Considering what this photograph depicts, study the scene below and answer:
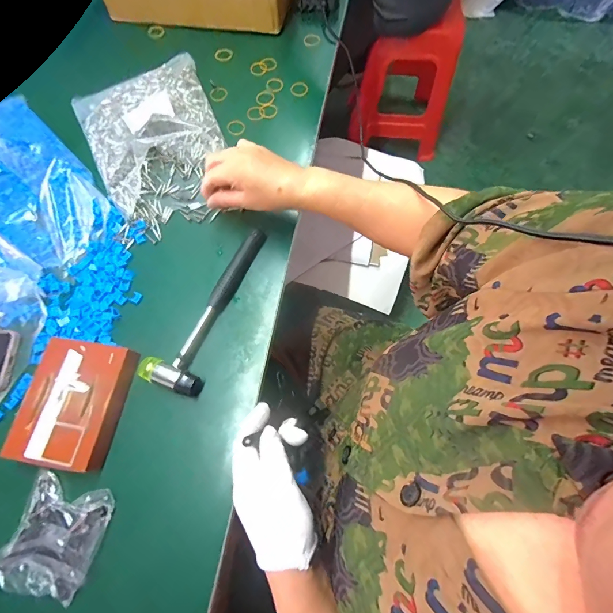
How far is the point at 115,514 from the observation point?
36.7cm

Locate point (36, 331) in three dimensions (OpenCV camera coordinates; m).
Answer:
(-0.362, 0.034, 0.441)

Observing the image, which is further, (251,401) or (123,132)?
(123,132)

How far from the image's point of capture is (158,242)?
1.595 ft

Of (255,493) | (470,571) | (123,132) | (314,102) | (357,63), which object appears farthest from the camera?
(357,63)

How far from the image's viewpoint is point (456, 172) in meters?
1.469

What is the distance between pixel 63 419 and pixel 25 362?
0.116 m

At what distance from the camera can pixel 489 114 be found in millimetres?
1647

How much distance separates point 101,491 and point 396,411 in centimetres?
34.0

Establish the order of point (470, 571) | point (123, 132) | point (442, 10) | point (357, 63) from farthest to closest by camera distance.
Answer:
point (357, 63) → point (442, 10) → point (123, 132) → point (470, 571)

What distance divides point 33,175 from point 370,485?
636mm

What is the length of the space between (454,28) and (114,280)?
4.496ft

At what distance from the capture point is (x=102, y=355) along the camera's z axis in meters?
0.398

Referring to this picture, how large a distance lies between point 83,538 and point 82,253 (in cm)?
35.7

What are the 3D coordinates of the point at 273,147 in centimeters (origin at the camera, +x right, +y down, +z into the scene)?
(-7.9, -38.8, 80.0)

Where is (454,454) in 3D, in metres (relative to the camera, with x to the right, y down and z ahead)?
(0.097, 0.097, 0.216)

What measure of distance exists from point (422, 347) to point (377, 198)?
20.3 cm

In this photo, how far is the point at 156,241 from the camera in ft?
1.596

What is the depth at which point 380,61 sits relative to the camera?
1.159m

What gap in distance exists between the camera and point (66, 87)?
67.5 centimetres

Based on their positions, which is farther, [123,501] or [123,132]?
[123,132]

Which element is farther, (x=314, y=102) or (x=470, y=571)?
(x=314, y=102)

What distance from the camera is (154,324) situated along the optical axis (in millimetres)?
443
